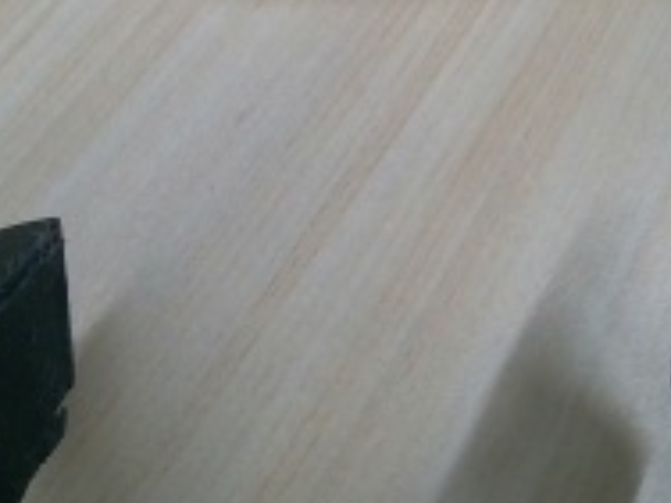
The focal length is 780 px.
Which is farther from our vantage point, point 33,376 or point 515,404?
point 515,404

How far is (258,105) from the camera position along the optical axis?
0.412 ft

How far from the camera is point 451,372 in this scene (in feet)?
0.37

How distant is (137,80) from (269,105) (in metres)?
0.02

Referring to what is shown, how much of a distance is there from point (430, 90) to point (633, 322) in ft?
0.16

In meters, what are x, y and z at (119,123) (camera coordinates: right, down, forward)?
(-0.034, -0.021, 0.121)

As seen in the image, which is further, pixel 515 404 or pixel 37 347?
pixel 515 404

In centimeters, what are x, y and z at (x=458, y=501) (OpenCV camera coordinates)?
(1.6, 3.3, 10.6)

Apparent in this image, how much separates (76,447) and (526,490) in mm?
61

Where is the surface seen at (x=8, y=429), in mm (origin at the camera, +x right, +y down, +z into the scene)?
(-32, 17, 75)

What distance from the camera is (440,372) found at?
0.11 metres

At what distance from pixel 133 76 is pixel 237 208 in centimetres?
2.9

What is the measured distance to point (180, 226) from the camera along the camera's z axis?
11.6 centimetres

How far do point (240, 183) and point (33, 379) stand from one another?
50mm

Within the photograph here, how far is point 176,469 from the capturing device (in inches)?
4.08

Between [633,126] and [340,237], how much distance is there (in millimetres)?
55

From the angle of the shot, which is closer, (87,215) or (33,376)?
(33,376)

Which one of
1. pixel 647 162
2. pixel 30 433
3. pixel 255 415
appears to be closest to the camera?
pixel 30 433

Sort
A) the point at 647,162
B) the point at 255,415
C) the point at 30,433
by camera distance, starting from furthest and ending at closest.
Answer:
the point at 647,162 > the point at 255,415 > the point at 30,433

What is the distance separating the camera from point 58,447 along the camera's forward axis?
10.3 centimetres

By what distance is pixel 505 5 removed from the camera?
139 millimetres

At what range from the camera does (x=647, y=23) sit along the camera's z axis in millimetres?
141

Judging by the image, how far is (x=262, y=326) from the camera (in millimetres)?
112
